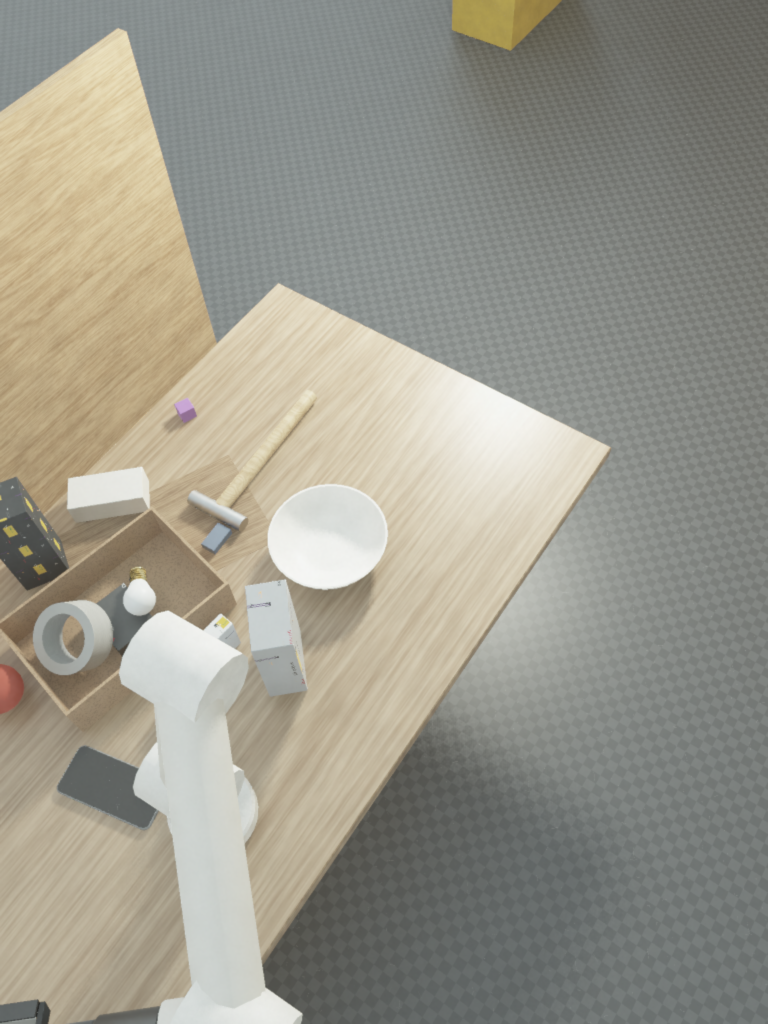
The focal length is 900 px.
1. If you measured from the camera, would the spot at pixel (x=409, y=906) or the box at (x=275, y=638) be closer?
It looks like the box at (x=275, y=638) is nearer.
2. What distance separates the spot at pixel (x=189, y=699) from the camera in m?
Its depth is about 0.94 meters.
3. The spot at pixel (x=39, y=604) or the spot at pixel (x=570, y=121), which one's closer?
The spot at pixel (x=39, y=604), it seems.
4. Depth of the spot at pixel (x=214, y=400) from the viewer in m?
Roughly 1.69 meters.
